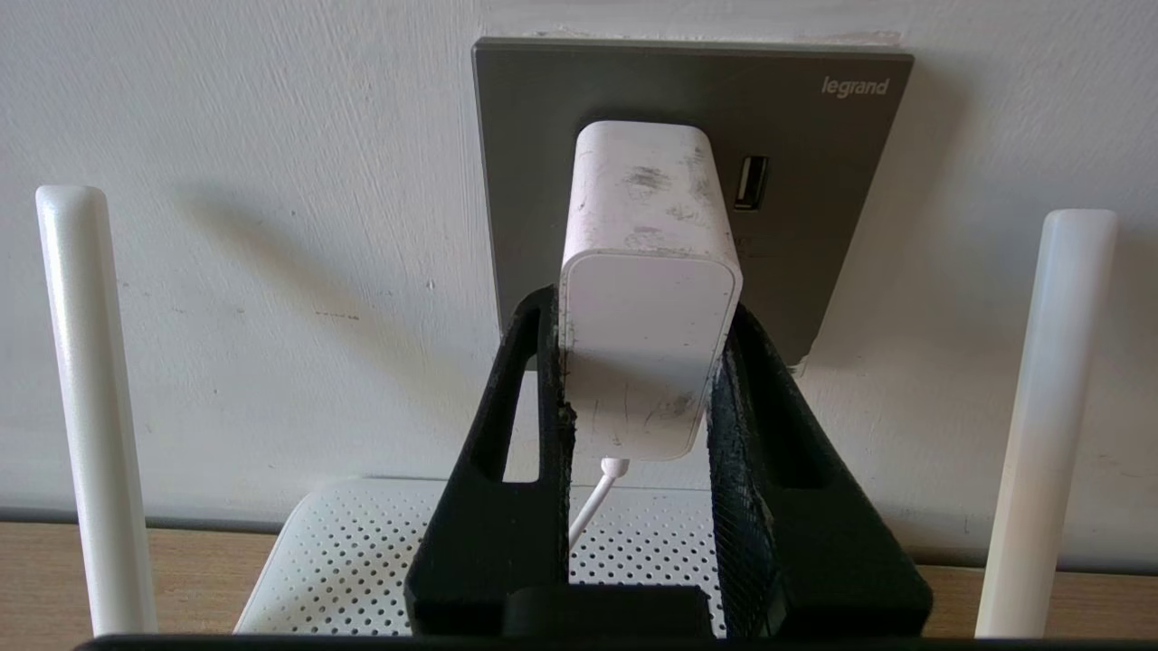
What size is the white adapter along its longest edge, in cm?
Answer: 6.9 centimeters
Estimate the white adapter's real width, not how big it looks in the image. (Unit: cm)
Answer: 3.0 centimeters
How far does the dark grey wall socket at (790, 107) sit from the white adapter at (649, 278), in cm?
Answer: 5.2 centimeters
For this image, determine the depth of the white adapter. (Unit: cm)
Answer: 9.7 centimeters
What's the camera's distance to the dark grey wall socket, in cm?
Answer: 11.9 centimeters
